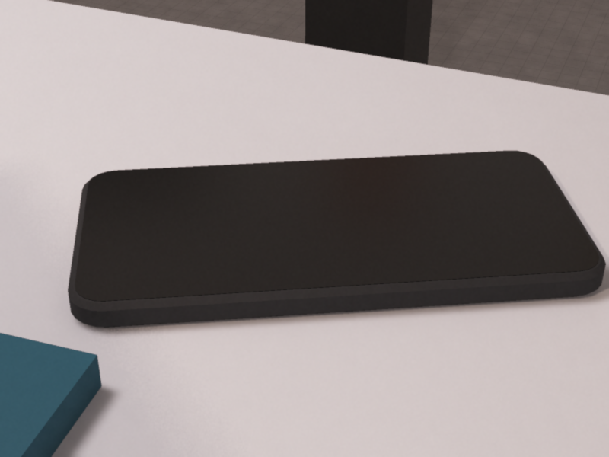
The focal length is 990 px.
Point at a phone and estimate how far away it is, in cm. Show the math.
Position in the image: (325, 238)
Edges: (73, 251), (578, 218)
Size in the image = sqrt((578 - 73)^2 + (251 - 218)^2) = 506 px
Real size ≈ 14.2 cm
Depth = focal length * real size / size in the image = 990 * 14.2 / 506 = 27.8 cm
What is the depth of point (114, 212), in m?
0.283
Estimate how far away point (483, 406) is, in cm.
23.0
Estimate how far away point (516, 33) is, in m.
2.375
